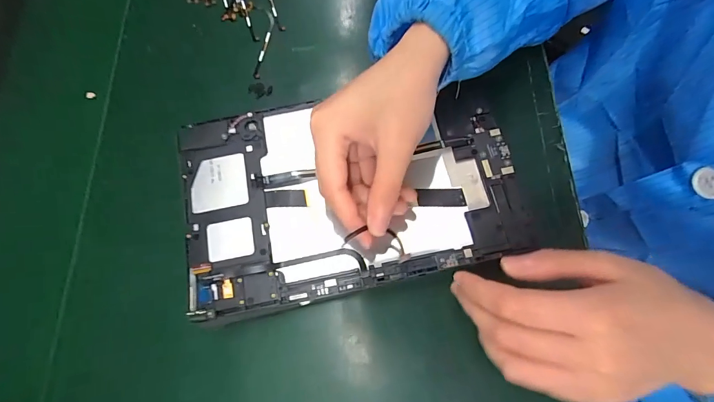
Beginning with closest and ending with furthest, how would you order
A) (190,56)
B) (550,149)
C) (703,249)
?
(703,249)
(550,149)
(190,56)

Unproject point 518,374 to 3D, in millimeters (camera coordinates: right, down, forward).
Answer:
(88, 95, 202)

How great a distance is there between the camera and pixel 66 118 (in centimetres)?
34.3

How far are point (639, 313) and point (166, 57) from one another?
41.0cm

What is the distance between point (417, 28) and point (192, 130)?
187 mm

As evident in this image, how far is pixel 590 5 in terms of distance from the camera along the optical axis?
0.314 meters

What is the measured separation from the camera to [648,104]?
0.962 ft

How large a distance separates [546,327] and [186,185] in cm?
25.6

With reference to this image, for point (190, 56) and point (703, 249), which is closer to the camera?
point (703, 249)

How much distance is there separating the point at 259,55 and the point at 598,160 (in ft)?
1.098

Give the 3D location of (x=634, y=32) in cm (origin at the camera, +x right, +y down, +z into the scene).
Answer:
(20.8, -12.6, 27.7)

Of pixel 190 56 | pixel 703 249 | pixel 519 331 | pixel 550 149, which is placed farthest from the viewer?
pixel 190 56

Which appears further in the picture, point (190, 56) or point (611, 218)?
point (190, 56)

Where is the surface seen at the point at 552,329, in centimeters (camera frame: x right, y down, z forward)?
(9.9, 6.5, 18.8)

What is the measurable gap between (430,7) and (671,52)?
184mm

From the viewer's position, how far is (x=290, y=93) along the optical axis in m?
0.332

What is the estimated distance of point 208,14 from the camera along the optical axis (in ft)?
1.199

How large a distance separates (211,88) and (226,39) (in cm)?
5.5

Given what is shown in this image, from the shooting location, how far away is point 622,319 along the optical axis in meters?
0.175

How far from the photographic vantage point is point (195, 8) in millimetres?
369

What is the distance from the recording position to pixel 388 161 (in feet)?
0.716

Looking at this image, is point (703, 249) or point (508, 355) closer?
point (508, 355)

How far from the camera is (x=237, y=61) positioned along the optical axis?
1.142 feet
